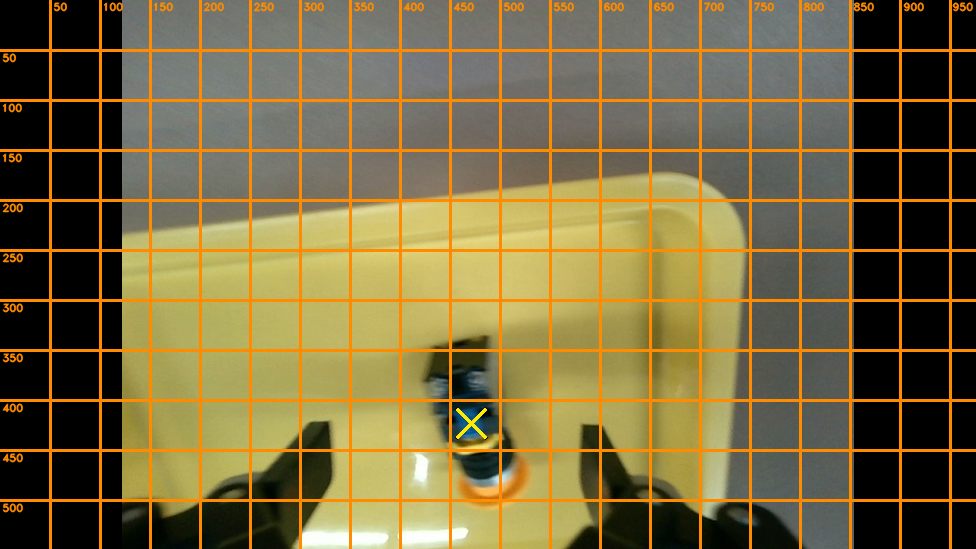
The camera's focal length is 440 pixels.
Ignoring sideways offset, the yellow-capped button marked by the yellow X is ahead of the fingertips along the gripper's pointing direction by 31 millimetres.
